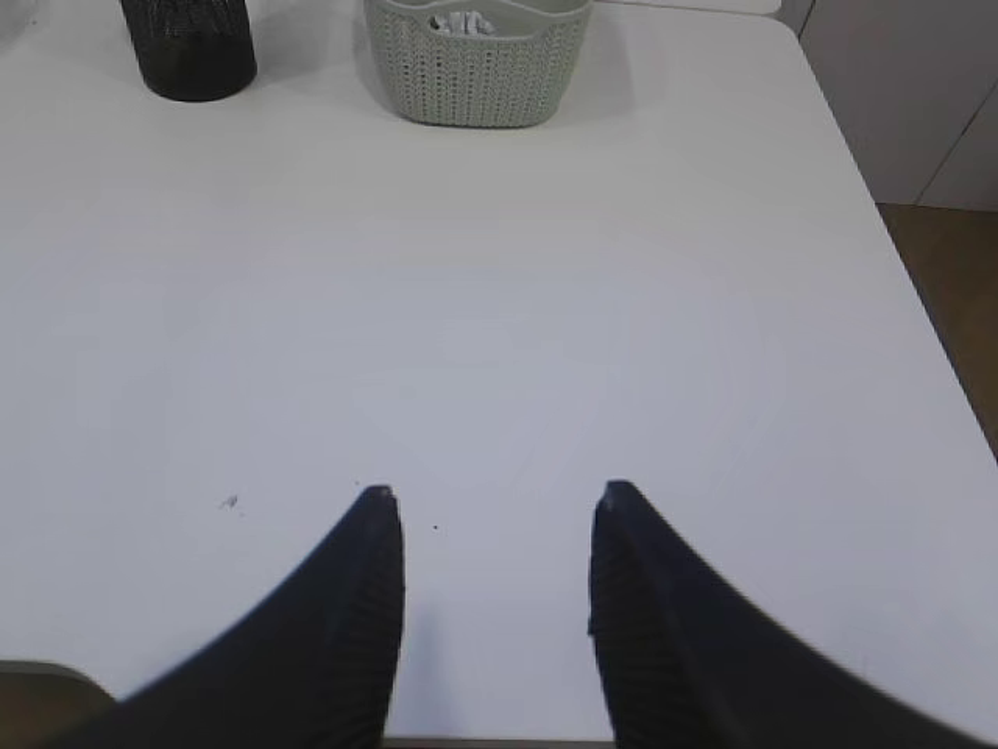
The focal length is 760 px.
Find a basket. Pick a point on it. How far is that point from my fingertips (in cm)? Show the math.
Where the fingertips would meet: pixel (494, 505), depth ≈ 12.1 cm
Basket: pixel (504, 77), depth ≈ 50.8 cm
Ahead = object depth - fingertip depth = 50.8 - 12.1 = 38.7 cm
Right of the fingertips ≈ 0.3 cm
Down from the fingertips ≈ -20.3 cm
Distance = √(ahead² + right² + down²) = √(38.7² + 0.3² + (-20.3)²) = 43.7 cm
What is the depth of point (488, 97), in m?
0.523
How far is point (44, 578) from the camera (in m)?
0.328
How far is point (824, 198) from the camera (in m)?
0.529
